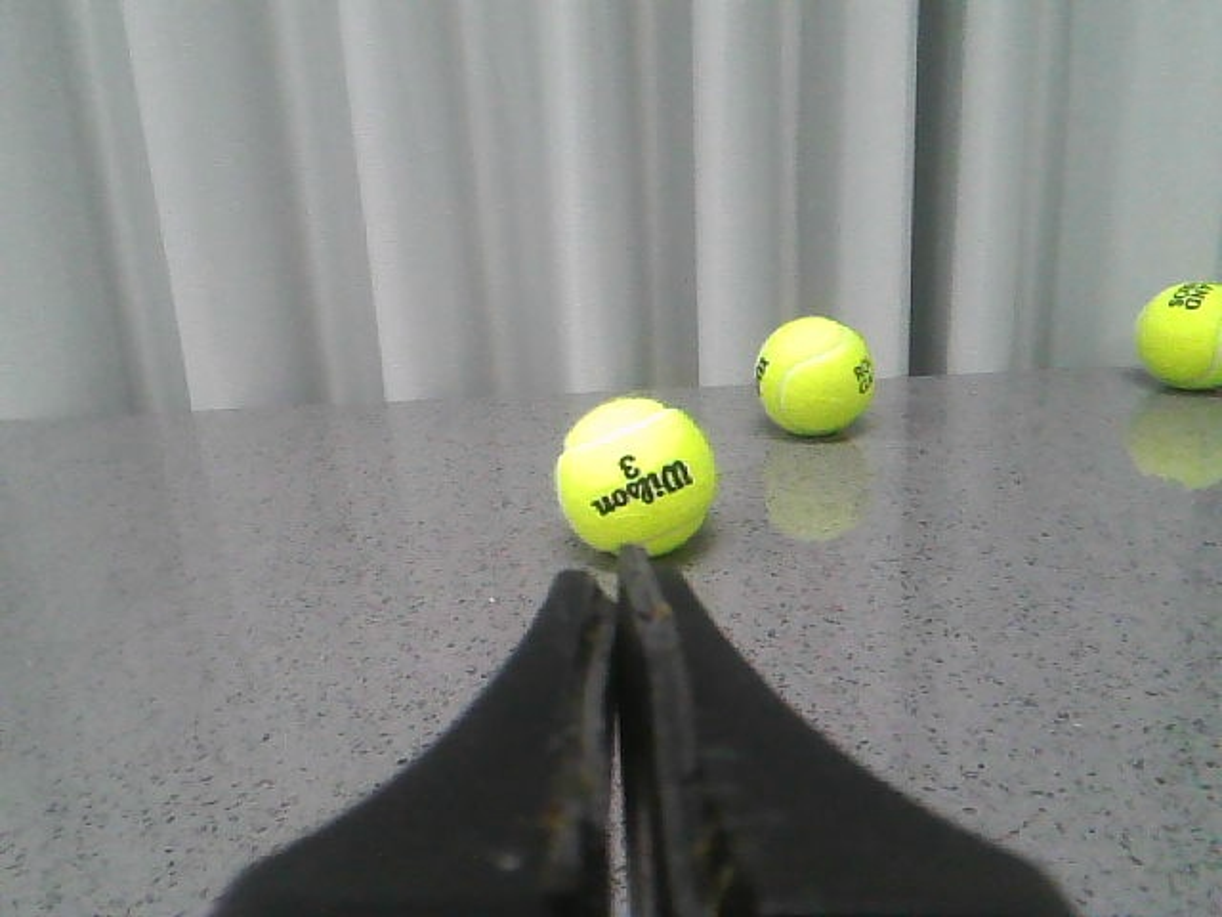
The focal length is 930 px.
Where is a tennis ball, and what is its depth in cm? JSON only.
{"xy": [634, 467], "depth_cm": 37.1}
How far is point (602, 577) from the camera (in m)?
0.386
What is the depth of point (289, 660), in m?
0.342
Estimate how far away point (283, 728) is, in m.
0.300
